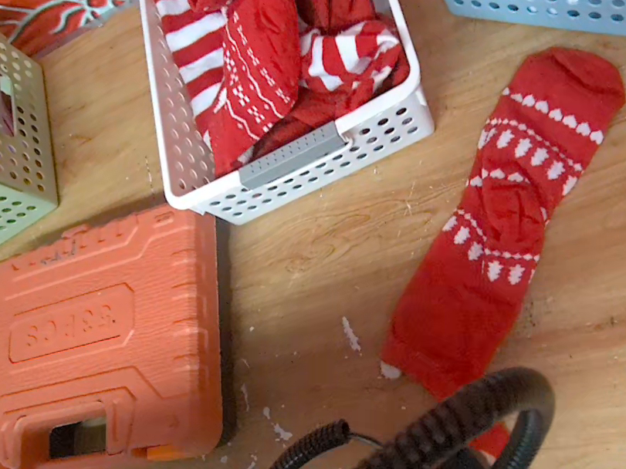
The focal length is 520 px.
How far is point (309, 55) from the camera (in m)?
0.383
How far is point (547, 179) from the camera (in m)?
0.367
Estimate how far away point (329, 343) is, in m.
0.410
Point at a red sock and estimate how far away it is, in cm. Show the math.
Position in the image: (457, 309)
Edges: (420, 382), (585, 51)
Size in pixels = √((585 − 420)² + (382 − 51)²) = 370 px
Real size ≈ 25.6 cm
Depth = focal length × real size ÷ size in pixels = 520 × 25.6 ÷ 370 = 36.0 cm
